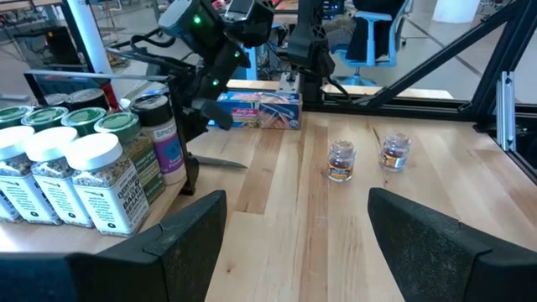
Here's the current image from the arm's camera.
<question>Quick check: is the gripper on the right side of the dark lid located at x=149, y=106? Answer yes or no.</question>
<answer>Yes</answer>
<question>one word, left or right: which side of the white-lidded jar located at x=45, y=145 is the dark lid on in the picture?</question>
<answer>right</answer>
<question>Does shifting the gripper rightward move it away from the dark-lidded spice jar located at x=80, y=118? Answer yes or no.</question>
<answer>Yes</answer>
